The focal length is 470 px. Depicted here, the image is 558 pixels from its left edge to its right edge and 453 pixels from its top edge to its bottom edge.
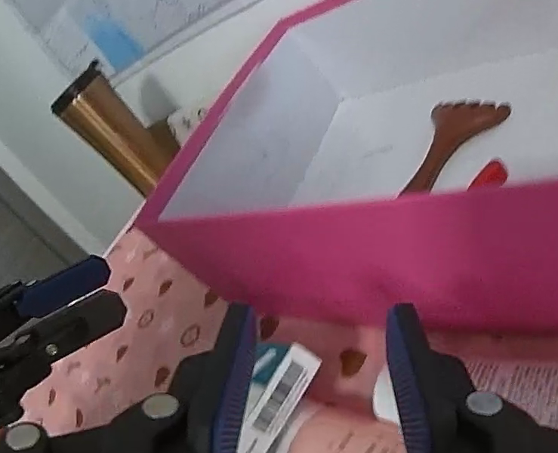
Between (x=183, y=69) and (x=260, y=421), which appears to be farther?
(x=183, y=69)

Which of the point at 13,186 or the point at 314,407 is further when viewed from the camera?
the point at 13,186

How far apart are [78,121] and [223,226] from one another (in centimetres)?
39.5

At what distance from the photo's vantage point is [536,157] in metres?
0.25

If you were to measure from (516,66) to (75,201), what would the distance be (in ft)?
4.30

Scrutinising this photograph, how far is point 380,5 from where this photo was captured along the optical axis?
1.114ft

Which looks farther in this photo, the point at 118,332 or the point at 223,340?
the point at 118,332

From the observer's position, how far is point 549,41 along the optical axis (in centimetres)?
29.2

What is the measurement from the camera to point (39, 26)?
680 millimetres

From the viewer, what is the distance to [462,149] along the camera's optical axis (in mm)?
295

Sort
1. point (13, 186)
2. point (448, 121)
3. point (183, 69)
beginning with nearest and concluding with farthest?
point (448, 121) → point (183, 69) → point (13, 186)

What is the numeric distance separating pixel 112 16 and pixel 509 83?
1.697 feet

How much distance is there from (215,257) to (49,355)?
0.12m

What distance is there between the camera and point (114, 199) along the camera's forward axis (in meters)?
1.15

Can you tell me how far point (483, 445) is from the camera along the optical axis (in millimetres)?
68

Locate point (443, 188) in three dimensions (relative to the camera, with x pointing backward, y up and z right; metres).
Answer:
(-0.284, 0.024, 0.105)

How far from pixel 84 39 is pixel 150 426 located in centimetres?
72.1

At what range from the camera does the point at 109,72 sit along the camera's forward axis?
68.4cm

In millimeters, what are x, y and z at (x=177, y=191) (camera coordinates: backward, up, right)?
(-317, 24, -71)

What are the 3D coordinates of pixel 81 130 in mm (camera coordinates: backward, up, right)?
(-539, 116, -250)

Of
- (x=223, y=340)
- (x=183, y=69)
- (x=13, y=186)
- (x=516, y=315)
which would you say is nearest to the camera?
(x=223, y=340)

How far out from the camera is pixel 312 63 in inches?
16.59

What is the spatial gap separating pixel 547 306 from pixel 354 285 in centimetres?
9.1
